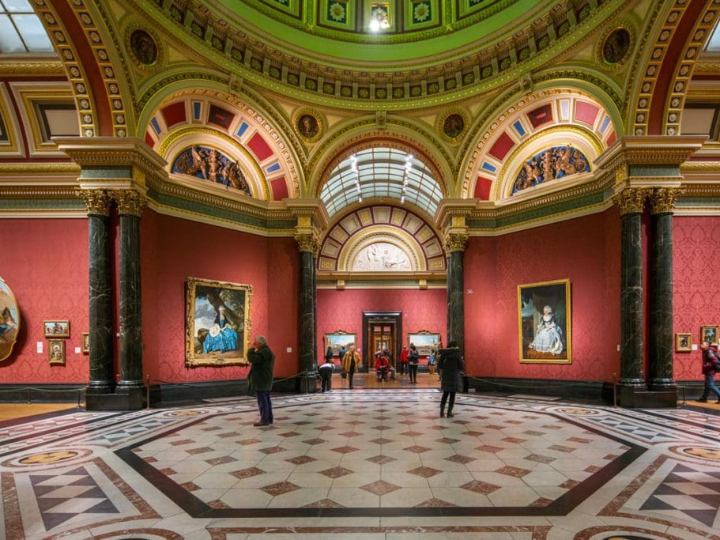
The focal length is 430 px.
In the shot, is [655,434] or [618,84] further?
[618,84]

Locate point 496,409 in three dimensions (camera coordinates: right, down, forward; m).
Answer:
(3.58, 3.65, 11.20)

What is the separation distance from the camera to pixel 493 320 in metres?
15.8

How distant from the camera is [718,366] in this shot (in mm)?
11409

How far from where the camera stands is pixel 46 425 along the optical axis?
9.40 metres

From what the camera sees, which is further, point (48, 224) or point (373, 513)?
point (48, 224)

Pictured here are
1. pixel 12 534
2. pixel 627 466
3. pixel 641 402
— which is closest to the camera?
pixel 12 534

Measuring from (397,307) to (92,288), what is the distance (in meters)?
19.7

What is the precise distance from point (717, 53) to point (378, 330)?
71.1 feet

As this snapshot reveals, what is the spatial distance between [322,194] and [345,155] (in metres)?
9.48

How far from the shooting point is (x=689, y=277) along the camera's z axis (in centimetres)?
1233

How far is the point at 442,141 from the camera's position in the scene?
645 inches

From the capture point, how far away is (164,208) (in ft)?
43.9

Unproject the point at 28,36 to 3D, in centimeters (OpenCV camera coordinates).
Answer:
(-879, -619, 1191)

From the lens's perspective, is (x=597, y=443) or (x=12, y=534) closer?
(x=12, y=534)

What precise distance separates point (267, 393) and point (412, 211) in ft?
72.9

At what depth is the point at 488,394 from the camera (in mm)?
14785

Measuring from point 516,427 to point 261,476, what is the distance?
5.49 m

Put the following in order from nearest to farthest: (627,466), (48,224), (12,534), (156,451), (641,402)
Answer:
(12,534) < (627,466) < (156,451) < (641,402) < (48,224)

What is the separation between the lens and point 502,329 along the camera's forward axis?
1558cm

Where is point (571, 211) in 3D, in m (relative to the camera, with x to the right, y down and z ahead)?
(6.86, -1.89, 13.77)

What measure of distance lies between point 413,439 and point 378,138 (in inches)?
488

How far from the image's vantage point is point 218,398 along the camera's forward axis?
542 inches
